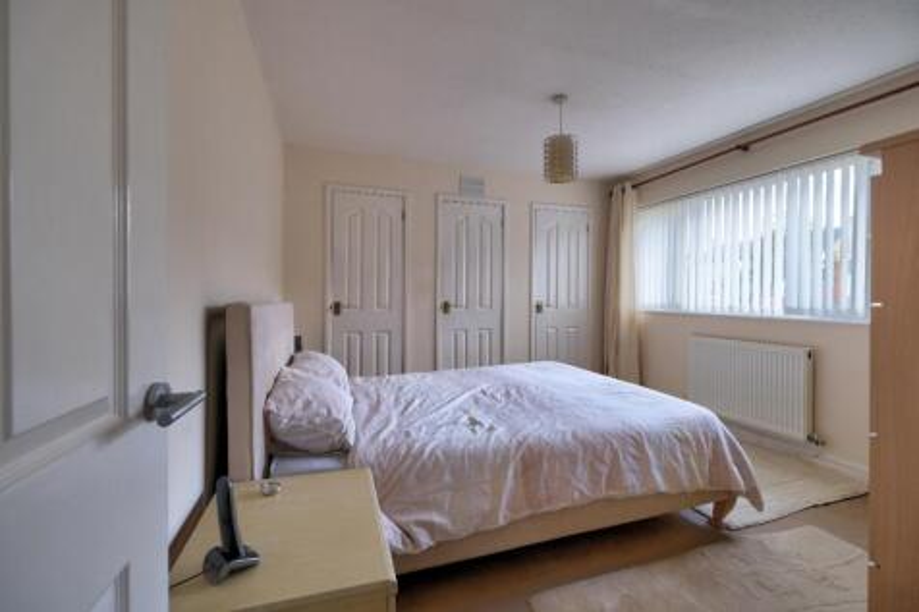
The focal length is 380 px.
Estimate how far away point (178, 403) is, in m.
0.441
